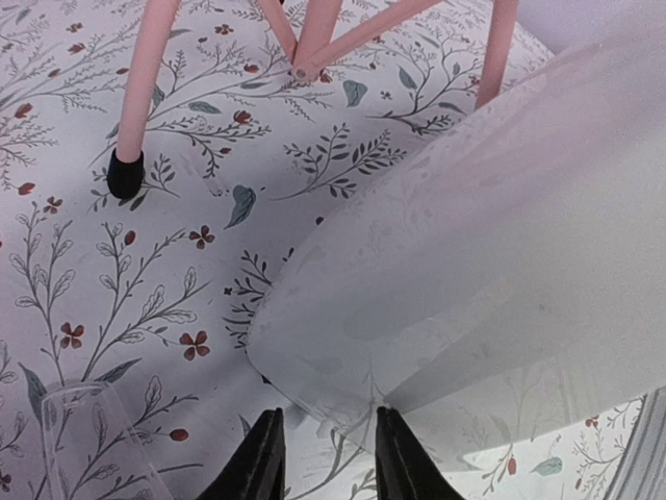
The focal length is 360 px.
- farther one between the spot at pixel <247, 334> and the spot at pixel <269, 358>: The spot at pixel <247, 334>
- z offset the spot at pixel <430, 58> from the spot at pixel <135, 86>: 18.3 cm
- the spot at pixel <311, 120> depth from viewpoint: 22.7 cm
- the spot at pixel <247, 334> / the spot at pixel <271, 246> distance: 4.7 cm
- the spot at pixel <271, 246> distance from lens: 18.1 cm
- the spot at pixel <430, 58> to the spot at pixel <42, 417> straight line: 39.9 cm
- direct distance the spot at pixel <269, 358>–the spot at pixel <311, 120>: 15.9 cm
